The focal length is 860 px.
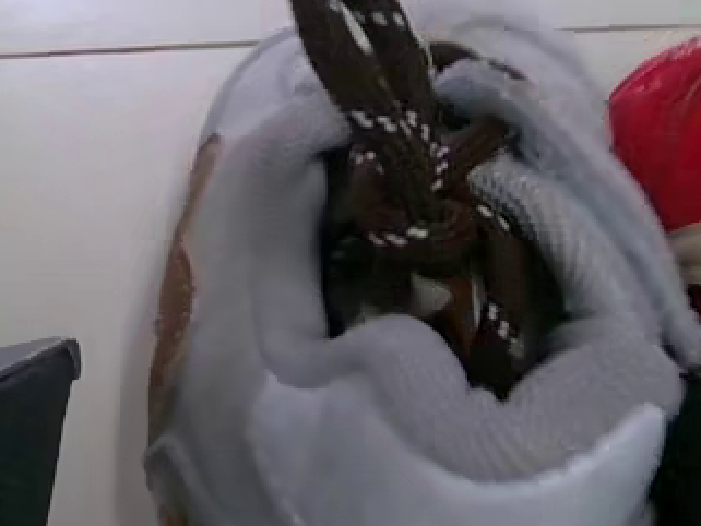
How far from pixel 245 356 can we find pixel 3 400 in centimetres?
2.3

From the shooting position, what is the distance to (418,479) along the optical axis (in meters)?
0.07

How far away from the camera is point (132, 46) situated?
194 mm

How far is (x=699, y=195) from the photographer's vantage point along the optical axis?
116mm

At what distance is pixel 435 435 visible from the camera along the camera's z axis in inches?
2.78

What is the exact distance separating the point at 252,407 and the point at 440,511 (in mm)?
19

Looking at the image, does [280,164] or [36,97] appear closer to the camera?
[280,164]

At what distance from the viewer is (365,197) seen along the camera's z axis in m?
0.09

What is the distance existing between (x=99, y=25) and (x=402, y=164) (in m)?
0.14

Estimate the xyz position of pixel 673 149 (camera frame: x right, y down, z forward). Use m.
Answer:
(0.043, -0.015, 0.121)

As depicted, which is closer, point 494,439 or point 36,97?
point 494,439

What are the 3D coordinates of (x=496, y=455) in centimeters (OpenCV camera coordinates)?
(1.2, 1.6, 7.1)

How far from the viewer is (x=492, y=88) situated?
0.10m

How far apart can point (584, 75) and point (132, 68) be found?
11.3 centimetres

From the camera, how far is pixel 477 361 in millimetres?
84

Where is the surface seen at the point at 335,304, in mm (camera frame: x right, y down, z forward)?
(-2, 4, 88)

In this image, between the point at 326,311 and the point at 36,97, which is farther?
the point at 36,97

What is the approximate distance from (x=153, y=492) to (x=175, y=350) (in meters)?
0.01

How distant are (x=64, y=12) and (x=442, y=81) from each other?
136 millimetres

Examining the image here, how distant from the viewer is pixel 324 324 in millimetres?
84

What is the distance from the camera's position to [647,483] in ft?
0.27
